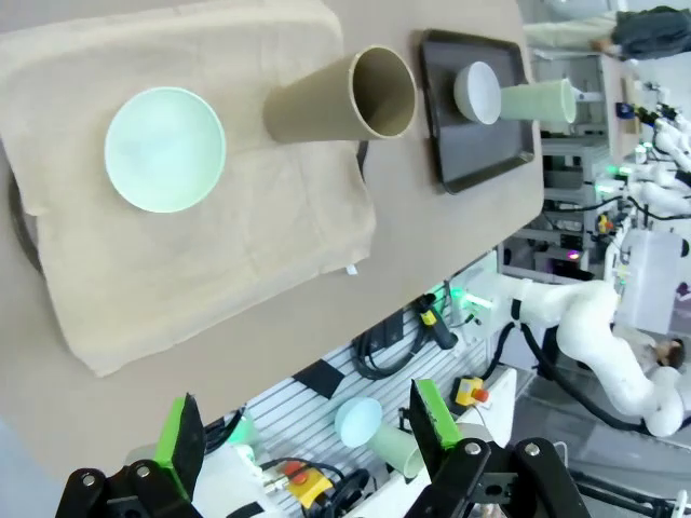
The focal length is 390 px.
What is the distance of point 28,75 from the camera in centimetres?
24.7

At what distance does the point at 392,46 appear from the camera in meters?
0.534

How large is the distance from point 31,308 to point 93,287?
7.3 centimetres

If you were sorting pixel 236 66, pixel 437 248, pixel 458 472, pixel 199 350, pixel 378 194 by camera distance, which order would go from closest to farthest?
pixel 458 472 < pixel 236 66 < pixel 199 350 < pixel 378 194 < pixel 437 248

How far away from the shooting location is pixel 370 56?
0.329 m

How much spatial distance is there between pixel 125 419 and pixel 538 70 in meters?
3.754

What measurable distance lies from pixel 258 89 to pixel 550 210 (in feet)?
7.752

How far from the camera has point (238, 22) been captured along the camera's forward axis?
0.366 m

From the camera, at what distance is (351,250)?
1.762 feet

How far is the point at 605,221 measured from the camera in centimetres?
196.4

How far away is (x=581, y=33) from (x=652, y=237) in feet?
4.517

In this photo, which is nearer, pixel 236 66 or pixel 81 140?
pixel 81 140

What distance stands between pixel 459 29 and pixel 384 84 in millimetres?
427

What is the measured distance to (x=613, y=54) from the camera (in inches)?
69.22

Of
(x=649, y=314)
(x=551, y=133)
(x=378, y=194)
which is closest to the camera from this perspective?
(x=378, y=194)

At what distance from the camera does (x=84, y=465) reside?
34.6 centimetres

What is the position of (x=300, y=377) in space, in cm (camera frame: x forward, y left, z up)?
(70.0, 6.7, -20.3)

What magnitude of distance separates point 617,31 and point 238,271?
103.64 inches

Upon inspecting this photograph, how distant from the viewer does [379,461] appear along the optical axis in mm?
921

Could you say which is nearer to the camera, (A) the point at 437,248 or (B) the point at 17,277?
(B) the point at 17,277

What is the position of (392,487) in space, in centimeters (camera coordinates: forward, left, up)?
(88.5, -14.1, -56.1)

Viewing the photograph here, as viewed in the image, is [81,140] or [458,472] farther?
[81,140]

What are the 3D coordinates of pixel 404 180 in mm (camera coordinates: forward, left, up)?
(595, -105, 134)
